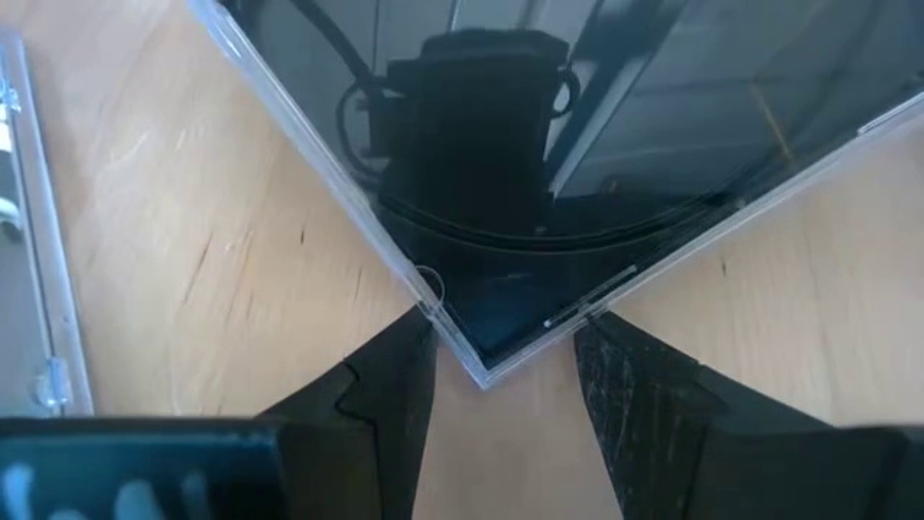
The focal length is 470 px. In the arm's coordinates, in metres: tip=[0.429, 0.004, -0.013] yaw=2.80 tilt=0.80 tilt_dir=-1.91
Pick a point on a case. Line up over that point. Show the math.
Case: at (44, 370)
Spot straight below the gripper: (506, 338)
Gap right in the image ≈ -0.101 m
Gap up in the image ≈ -0.009 m
Image right, in the arm's axes = (cos(yaw), sin(yaw)) = (cos(2.80), sin(2.80)) = (-0.942, 0.335)
Image up, in the arm's axes = (-sin(yaw), cos(yaw)) = (-0.335, -0.942)
Move = gap right × image right + gap up × image up = -0.101 × (-0.942, 0.335) + (-0.009) × (-0.335, -0.942) = (0.098, -0.025) m
Target = tip + move = (0.429, 0.004) + (0.098, -0.025) = (0.527, -0.021) m
Distance to move = √(0.098² + (-0.025)²) = 0.101 m
Lined up before moving (within 0.02 m)? 0.101 ≥ 0.02, so no
